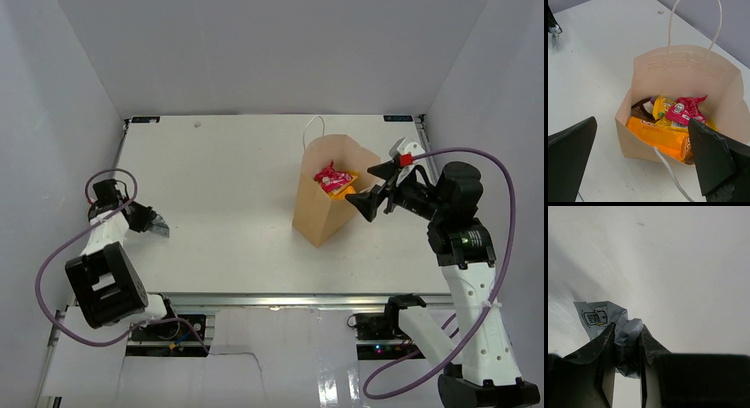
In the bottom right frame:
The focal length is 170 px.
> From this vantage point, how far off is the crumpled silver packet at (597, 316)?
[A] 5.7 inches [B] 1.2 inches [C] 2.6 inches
A
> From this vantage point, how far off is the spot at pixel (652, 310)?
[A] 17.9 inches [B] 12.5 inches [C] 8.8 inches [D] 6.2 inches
C
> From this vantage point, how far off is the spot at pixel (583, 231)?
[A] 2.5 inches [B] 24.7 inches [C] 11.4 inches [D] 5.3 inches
D
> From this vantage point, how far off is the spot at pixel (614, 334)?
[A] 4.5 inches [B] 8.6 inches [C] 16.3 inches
A
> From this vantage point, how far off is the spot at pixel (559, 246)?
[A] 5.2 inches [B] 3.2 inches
A
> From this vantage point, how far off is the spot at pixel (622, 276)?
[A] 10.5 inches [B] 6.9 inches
B
